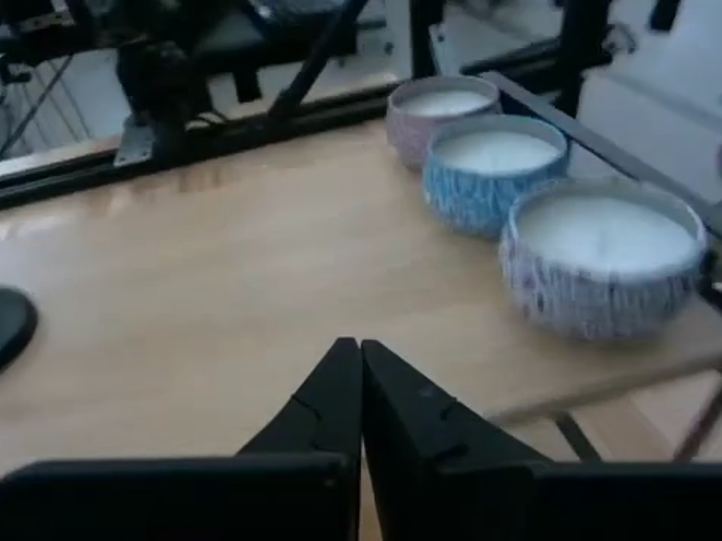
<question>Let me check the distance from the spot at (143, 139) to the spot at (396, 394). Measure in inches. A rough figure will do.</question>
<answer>20</answer>
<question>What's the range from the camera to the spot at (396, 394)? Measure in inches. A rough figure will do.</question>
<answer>3</answer>
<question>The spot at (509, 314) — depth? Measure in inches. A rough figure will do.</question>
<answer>12</answer>
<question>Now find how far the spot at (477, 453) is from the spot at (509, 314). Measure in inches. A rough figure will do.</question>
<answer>10</answer>
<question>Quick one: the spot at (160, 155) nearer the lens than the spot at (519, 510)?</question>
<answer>No.</answer>
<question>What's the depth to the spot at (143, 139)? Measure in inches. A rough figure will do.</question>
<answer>20</answer>
